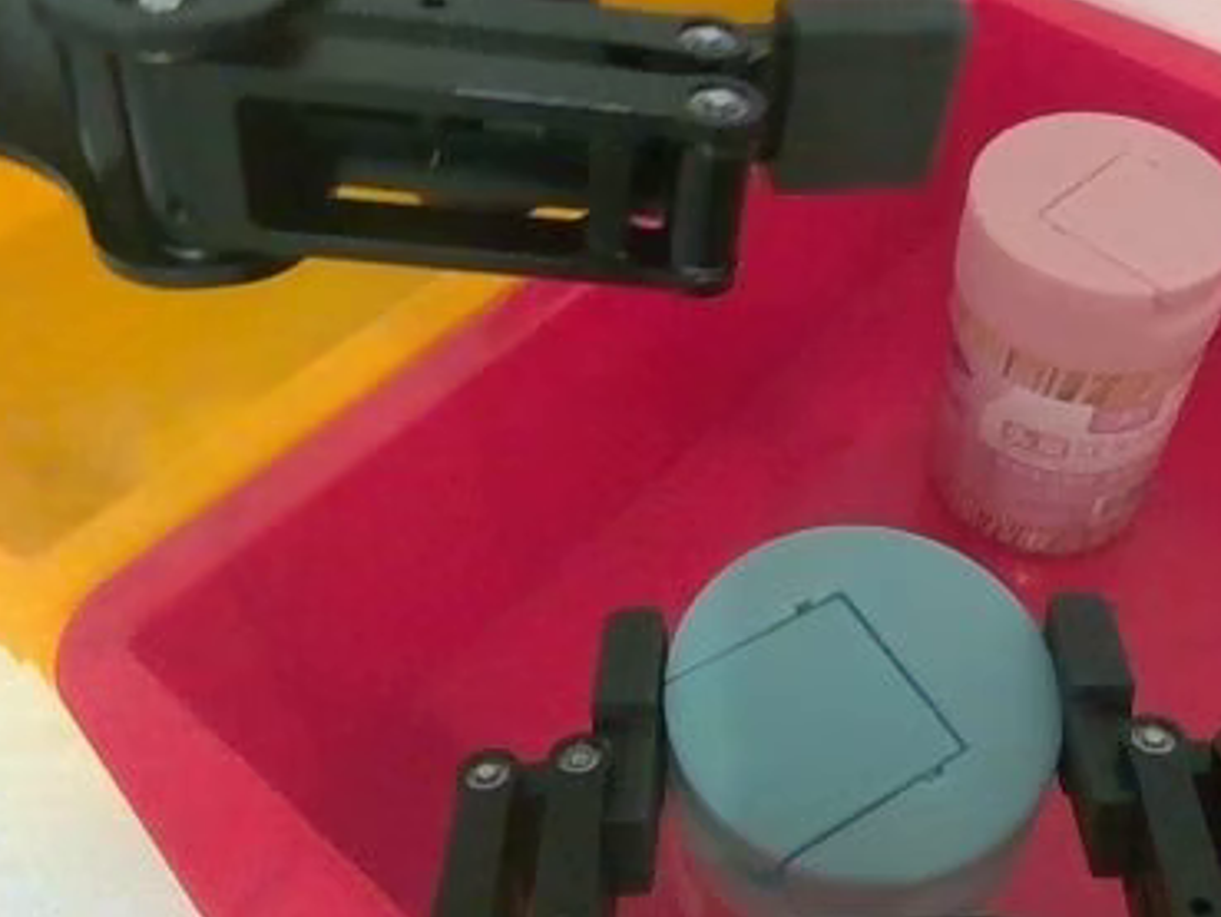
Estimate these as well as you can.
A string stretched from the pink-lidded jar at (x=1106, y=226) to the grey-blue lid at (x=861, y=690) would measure 0.10 m.
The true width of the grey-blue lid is 0.05 m.
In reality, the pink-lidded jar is 0.05 m wide.
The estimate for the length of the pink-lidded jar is 0.09 m.
